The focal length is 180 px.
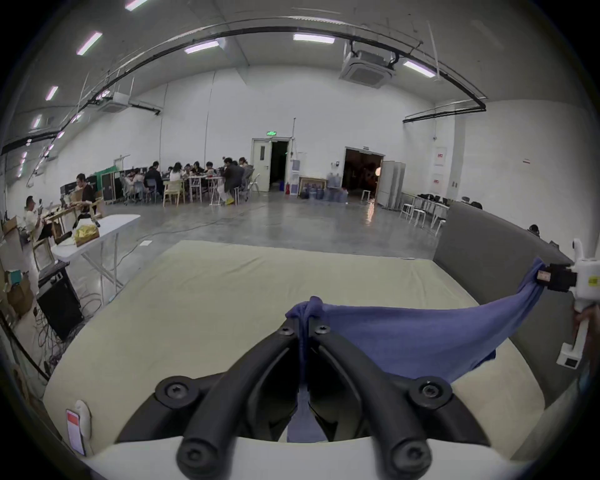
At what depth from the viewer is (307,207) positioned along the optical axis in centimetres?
488.0

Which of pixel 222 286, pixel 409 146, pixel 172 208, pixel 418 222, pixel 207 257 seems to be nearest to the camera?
pixel 222 286

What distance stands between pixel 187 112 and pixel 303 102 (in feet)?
15.534

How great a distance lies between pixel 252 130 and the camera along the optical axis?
5.660m

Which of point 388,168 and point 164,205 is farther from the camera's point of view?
point 388,168

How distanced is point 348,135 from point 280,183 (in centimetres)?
325.5

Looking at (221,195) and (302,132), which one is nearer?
(221,195)

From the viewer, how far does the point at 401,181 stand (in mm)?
5556

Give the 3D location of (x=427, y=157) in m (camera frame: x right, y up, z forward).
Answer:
(5.654, 3.707, 6.066)

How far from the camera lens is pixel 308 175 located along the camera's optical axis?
6396mm

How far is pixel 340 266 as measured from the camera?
101.7 centimetres

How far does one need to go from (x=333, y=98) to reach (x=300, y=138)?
2.104m

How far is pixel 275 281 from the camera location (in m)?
0.834

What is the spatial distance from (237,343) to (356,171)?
7449 mm

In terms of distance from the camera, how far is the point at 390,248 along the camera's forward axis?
2838 millimetres

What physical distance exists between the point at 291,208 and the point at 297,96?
14.941ft

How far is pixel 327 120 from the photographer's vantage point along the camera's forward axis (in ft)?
18.326

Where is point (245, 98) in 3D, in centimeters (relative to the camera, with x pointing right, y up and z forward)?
(-206.2, 536.4, 509.1)

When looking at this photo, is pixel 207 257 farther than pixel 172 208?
No

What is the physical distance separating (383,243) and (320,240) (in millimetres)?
1184

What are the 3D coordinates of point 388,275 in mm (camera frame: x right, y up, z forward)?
(516, -202, 950)

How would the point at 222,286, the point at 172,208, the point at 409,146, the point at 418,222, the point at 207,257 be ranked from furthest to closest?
the point at 409,146, the point at 418,222, the point at 172,208, the point at 207,257, the point at 222,286

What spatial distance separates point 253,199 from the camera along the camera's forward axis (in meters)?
5.198
